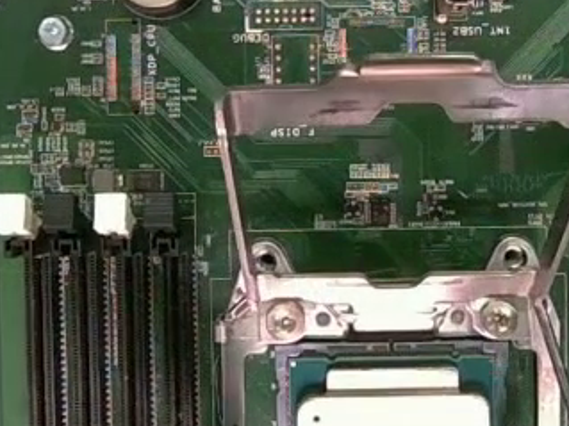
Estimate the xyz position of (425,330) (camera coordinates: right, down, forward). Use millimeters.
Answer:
(31, 26, 154)

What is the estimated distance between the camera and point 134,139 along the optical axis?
0.530ft

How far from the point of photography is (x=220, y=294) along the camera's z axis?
0.530 feet

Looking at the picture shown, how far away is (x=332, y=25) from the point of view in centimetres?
15.7

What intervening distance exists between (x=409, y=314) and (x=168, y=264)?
0.178 ft

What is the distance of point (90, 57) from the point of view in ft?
0.53

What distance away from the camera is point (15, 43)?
16.2 cm

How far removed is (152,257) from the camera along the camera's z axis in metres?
0.16

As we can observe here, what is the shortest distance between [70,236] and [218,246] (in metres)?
0.03

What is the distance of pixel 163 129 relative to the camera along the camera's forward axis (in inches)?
6.33

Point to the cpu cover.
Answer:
(412, 75)

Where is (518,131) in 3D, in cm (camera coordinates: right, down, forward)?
(5.3, -1.8, 15.5)

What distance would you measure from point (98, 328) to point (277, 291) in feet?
0.14

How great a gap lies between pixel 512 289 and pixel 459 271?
0.042 ft

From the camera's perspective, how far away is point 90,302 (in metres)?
0.16
